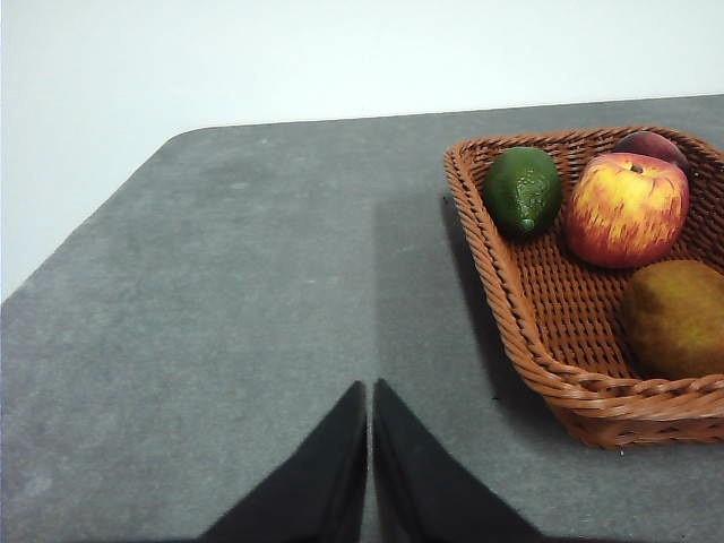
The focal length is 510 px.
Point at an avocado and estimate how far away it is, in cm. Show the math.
Pixel: (523, 190)
Edges: (503, 153), (545, 231)
Size in the image = √((545 − 503)² + (231 − 153)²) = 89 px
Real size ≈ 6.8 cm
Depth = focal length × real size ÷ size in the image = 510 × 6.8 ÷ 89 = 39.0 cm
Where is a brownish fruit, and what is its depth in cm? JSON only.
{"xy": [678, 318], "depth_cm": 23.9}
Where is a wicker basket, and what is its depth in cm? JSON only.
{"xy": [532, 328], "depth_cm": 22.4}
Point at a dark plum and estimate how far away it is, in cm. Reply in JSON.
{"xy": [651, 146], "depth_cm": 36.1}
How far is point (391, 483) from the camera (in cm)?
9.0
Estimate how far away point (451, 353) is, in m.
0.302
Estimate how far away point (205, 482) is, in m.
0.239
